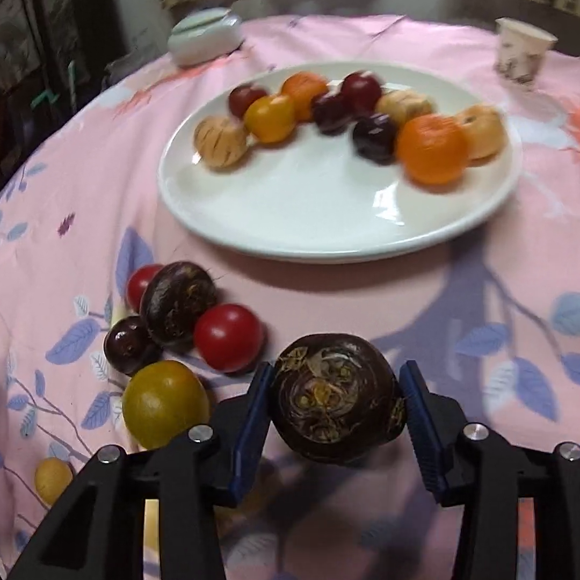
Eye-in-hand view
The true width of the dark wrinkled fruit at [336, 404] is 4.2 centimetres.
The Euclidean distance from the dark wrinkled fruit at [336, 404] to the white plate at [306, 198] measures 14.1 centimetres.
Of the white plate and the dark wrinkled fruit at [336, 404], the one with the larger depth is the white plate.
